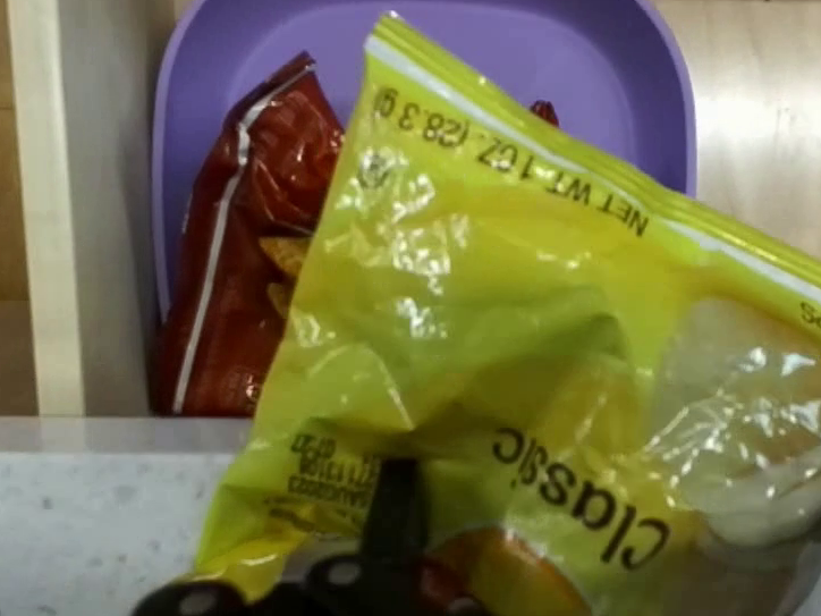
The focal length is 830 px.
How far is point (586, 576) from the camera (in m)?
0.14
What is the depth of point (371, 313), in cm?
14.6
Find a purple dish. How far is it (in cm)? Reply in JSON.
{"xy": [575, 50], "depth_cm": 29.6}
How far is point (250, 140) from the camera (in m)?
0.26
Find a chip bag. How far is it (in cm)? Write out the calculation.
Location: (635, 379)
Opposite edges: (295, 291), (813, 579)
Size in pixels = √((813 - 295)² + (579 - 291)²) = 593 px
Physical size ≈ 10.8 cm
Depth = focal length · physical size / size in pixels = 830 · 10.8 / 593 = 15.1 cm
